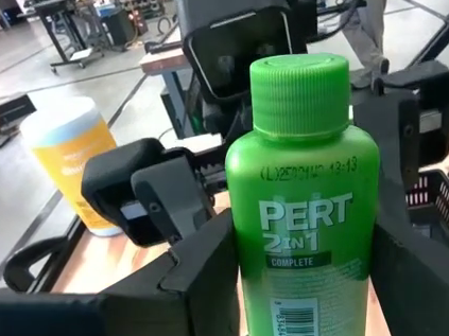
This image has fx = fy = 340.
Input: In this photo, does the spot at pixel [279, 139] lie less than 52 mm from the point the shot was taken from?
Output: No
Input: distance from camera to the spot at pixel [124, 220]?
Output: I'd say 186 mm.
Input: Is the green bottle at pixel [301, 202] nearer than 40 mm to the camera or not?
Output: No
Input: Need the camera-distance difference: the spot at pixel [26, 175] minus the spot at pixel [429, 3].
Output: Estimated -788 mm.
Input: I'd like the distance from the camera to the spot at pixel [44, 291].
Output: About 543 mm from the camera.
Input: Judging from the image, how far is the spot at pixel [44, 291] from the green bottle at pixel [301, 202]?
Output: Best guess: 571 mm.
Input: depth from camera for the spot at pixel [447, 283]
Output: The depth is 57 mm.
